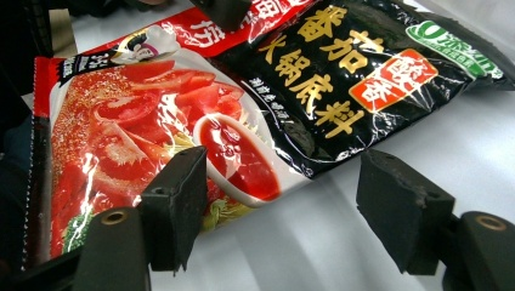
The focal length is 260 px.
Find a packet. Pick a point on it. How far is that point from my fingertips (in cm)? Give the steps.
Where the fingertips would meet: pixel (278, 165), depth: about 11.2 cm
Packet: pixel (326, 81), depth: about 12.3 cm
Ahead = object depth - fingertip depth = 12.3 - 11.2 = 1.1 cm
Right of the fingertips: about 2.4 cm
Down from the fingertips: about -3.9 cm
Straight-line distance = sqrt(ahead^2 + right^2 + down^2) = sqrt(1.1^2 + 2.4^2 + (-3.9)^2) = 4.7 cm
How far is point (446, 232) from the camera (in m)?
0.063
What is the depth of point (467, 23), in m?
0.156
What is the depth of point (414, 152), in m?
0.124
